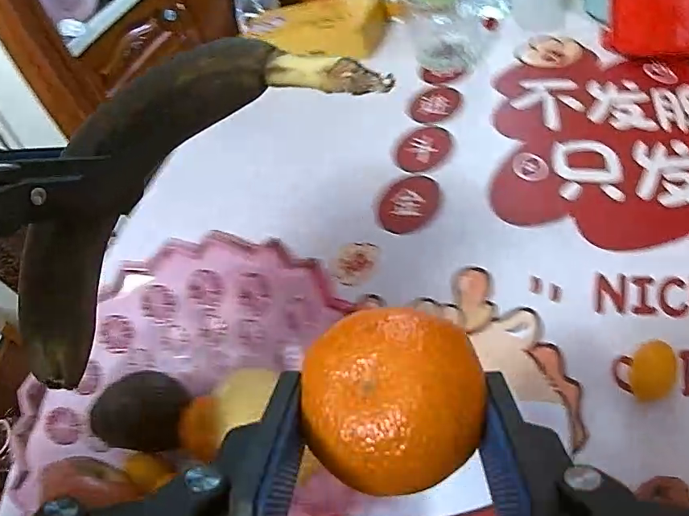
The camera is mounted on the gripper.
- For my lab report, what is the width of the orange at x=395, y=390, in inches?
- 1.6 in
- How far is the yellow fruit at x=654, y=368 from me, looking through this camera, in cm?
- 24.8 cm
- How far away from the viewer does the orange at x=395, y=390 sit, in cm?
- 10.0 cm
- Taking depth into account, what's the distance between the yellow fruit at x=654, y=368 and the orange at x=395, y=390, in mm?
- 214 mm
